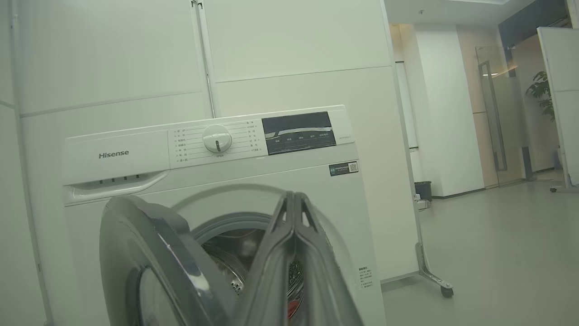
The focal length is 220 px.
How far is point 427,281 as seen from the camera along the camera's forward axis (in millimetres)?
1102

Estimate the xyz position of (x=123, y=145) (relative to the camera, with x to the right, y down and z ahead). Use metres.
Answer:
(-0.291, -0.045, 0.375)

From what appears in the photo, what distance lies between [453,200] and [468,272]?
6.423 feet

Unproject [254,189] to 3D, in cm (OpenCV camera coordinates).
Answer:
(-7.0, 3.4, 41.9)

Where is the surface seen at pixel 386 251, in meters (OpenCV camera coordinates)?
(0.472, 0.402, 1.097)

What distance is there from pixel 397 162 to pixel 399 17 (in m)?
2.899

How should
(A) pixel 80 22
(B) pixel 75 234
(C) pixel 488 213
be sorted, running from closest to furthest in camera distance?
(B) pixel 75 234 < (A) pixel 80 22 < (C) pixel 488 213

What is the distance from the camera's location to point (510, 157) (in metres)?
3.122

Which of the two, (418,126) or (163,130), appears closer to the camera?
(163,130)

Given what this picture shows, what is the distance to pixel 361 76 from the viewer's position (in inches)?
42.83

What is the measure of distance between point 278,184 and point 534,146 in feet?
15.151

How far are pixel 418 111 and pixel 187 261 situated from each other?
368.6cm

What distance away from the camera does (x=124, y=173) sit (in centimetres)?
37.3

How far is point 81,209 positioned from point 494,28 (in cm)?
498.4

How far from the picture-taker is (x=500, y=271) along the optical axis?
1.073 meters

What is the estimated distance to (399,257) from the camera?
110.6 cm

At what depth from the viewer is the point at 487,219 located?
189.4 centimetres

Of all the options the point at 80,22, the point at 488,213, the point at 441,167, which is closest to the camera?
the point at 80,22

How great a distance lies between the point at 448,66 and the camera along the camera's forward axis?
3.067 m

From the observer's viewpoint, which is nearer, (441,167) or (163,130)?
(163,130)

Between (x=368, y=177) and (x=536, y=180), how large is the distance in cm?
377.8

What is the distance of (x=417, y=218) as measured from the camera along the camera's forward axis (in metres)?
1.151

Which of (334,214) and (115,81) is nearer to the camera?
(334,214)
